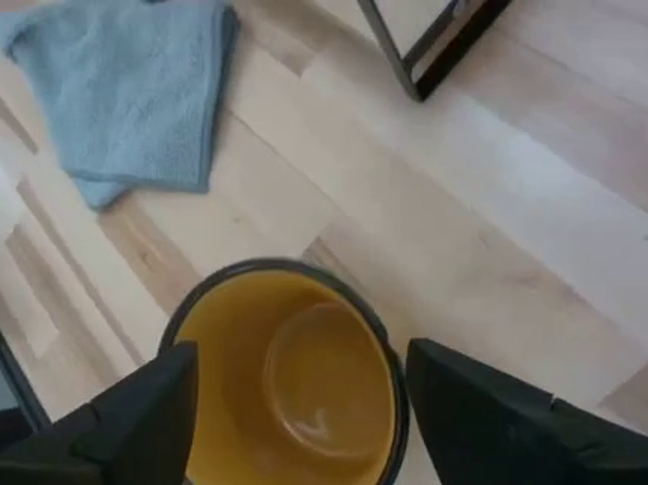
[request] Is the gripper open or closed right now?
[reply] The gripper is open, with a wide gap between its two fingers.
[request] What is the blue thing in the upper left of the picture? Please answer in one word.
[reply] Cloth
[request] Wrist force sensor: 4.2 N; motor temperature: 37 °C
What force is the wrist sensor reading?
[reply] 4.2 N
[request] Are my finger tips less than 9.6 centimeters off from the yellow mug at [284, 398]? Answer yes or no.
[reply] no
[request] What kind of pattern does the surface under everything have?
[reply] It has a wood-grain pattern of strips in lighter and darker tones.
